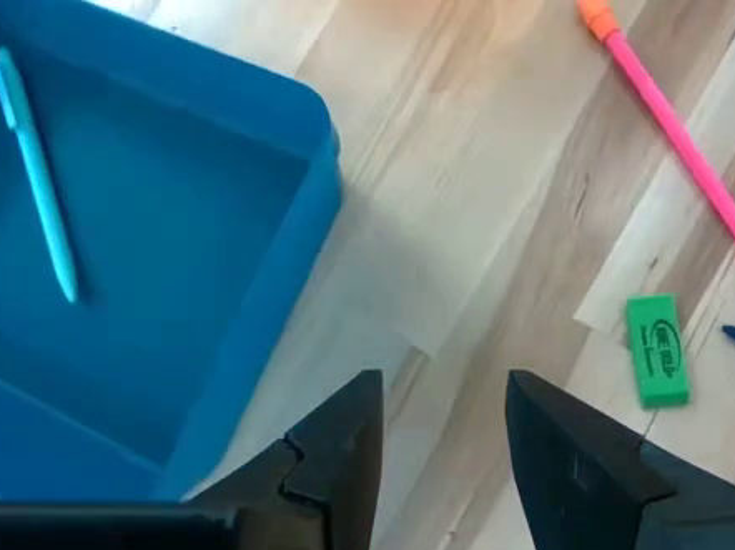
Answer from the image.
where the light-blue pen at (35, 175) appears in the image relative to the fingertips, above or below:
above
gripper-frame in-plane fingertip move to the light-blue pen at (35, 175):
left by 19.6cm, then up by 2.5cm
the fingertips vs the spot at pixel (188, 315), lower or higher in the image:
lower
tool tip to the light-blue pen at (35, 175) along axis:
17.7cm
